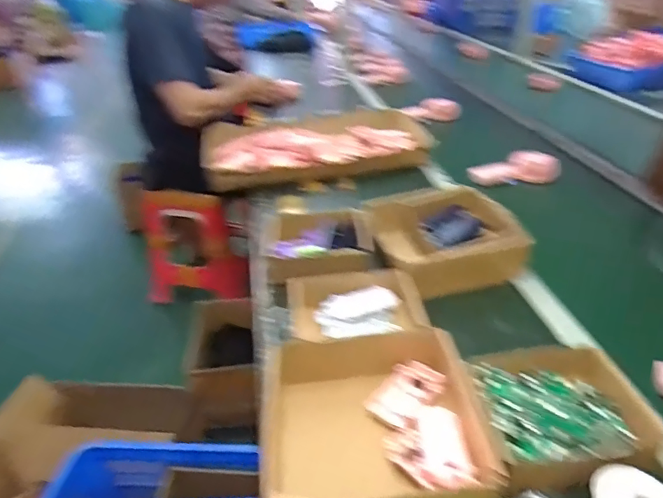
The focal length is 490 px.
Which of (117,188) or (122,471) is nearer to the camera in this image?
(122,471)

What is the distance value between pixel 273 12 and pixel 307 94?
1.291 feet

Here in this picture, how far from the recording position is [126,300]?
200.4 centimetres

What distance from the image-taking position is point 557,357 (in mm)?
557

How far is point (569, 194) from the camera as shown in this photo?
1.177 meters

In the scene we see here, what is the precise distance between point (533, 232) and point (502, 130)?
15.28 inches

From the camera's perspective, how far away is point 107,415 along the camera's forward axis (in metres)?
1.362

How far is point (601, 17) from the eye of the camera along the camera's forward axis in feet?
5.747

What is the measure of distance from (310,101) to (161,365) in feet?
4.410

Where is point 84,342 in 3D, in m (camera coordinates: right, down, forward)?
(-0.927, 0.349, 1.890)

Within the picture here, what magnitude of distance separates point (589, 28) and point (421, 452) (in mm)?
1817

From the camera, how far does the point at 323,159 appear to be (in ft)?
3.698

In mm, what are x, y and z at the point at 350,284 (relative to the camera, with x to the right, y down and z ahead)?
(29, 53, 731)

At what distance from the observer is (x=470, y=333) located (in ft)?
2.243

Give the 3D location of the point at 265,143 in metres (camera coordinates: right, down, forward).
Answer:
(-0.152, -0.242, 1.145)

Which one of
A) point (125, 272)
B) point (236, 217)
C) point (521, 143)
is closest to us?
point (521, 143)

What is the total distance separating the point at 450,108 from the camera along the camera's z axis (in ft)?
4.579

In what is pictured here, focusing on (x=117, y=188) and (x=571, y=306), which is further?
(x=117, y=188)

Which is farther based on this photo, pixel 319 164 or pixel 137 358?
pixel 137 358

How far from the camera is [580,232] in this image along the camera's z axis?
3.846ft

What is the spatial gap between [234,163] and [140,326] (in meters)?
1.202

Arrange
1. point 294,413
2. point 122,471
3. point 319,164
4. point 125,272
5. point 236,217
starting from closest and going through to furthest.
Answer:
point 294,413 < point 122,471 < point 319,164 < point 236,217 < point 125,272

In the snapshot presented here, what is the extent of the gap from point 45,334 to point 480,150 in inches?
63.31
